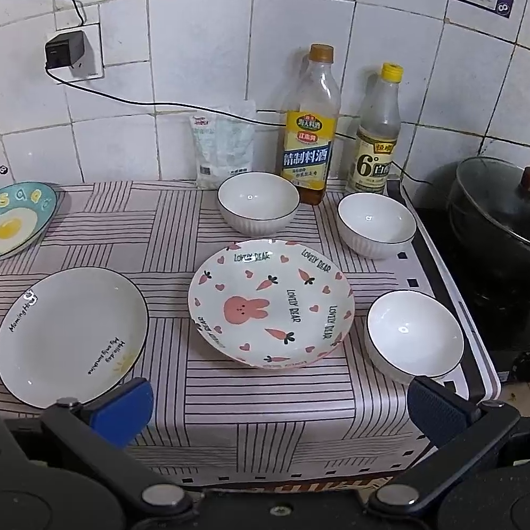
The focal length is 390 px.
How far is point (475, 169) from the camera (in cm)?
57.1
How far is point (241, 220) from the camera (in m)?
0.537
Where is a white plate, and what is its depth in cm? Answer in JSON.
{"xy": [71, 336], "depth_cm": 43.0}
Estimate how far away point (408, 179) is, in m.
0.672
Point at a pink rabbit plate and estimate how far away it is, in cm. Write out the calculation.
Position in the image: (270, 302)
Edges: (188, 297), (354, 312)
Size in the image = sqrt((354 - 188)**2 + (312 - 297)**2) = 167 px
Physical size ~ 20.0 cm
Depth = focal length * physical size / size in the image = 390 * 20.0 / 167 = 46.7 cm
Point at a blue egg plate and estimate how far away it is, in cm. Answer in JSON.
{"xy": [7, 227], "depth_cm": 56.8}
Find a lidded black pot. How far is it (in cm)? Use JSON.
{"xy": [514, 221], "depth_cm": 49.0}
